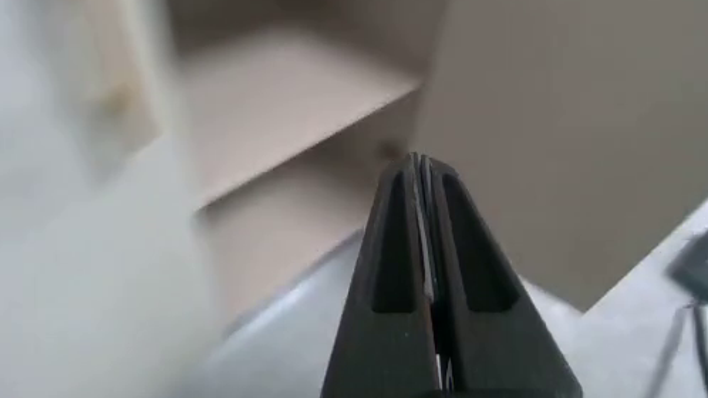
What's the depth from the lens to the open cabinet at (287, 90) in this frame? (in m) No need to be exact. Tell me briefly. It's roughly 0.62 m from the lens.
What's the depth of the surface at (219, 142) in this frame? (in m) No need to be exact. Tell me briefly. It's roughly 0.54 m from the lens.
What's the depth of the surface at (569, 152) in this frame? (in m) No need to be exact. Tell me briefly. It's roughly 0.57 m from the lens.
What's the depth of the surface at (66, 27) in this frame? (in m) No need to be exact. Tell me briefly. It's roughly 0.27 m from the lens.
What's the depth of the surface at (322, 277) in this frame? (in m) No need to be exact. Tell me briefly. It's roughly 0.86 m from the lens.
